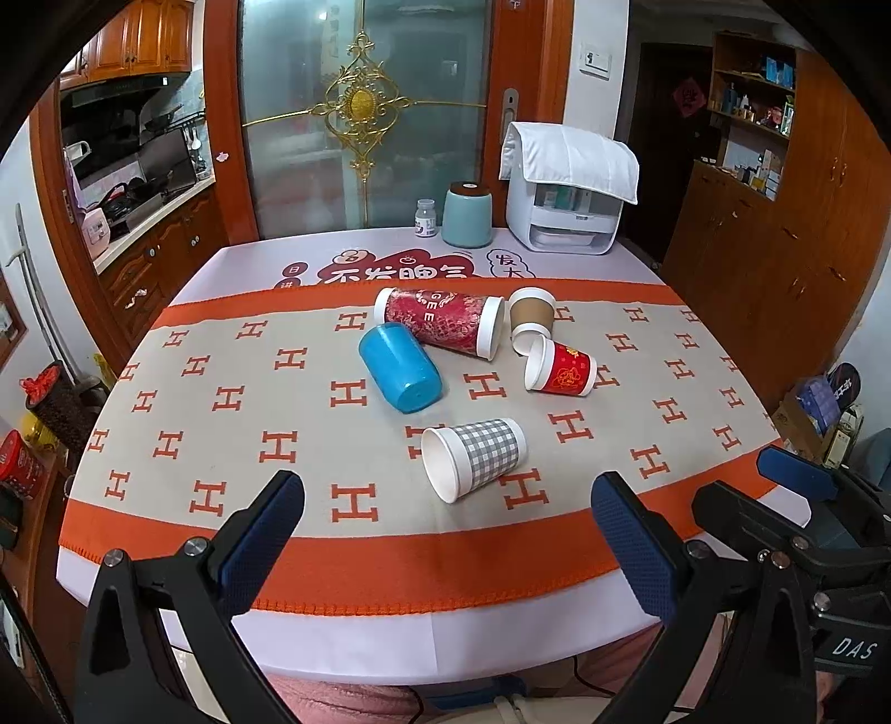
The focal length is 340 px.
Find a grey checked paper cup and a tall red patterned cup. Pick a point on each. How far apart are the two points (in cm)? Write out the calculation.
Grey checked paper cup: at (462, 458), depth ≈ 29.1 cm
Tall red patterned cup: at (462, 323), depth ≈ 42.7 cm
Difference across the image ≈ 13.9 cm
Depth difference = 42.7 − 29.1 = 13.6 cm
Straight-line distance = √(difference across the image² + depth difference²) = √(13.9² + 13.6²) = 19.4 cm
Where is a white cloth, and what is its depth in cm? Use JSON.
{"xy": [558, 154], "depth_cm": 56.1}
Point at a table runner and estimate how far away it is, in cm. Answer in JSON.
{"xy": [239, 388], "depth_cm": 41.6}
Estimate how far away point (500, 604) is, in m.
0.256
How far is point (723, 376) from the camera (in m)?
0.478
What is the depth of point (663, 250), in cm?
245.1
